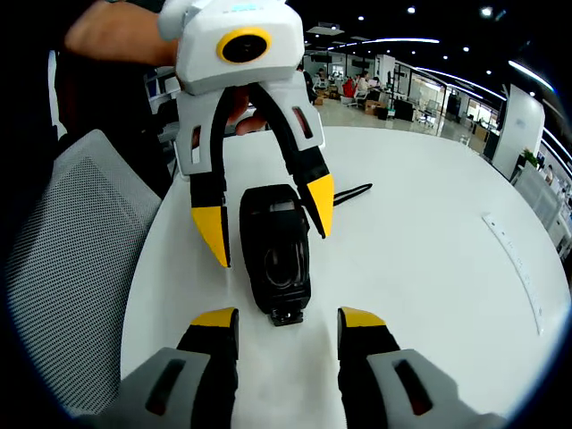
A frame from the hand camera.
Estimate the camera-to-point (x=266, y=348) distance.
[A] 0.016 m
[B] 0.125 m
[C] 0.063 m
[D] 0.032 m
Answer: B
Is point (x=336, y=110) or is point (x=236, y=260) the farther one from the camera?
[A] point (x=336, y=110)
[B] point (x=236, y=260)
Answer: A
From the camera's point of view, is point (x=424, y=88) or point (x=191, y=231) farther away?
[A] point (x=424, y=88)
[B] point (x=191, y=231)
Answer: A
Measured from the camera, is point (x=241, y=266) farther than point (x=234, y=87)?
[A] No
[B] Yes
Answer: B
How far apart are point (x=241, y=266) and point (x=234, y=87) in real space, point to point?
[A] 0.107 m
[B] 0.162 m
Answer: B
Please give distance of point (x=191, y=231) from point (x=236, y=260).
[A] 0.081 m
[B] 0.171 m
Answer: A
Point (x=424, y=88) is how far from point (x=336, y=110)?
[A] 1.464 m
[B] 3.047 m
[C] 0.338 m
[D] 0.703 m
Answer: B
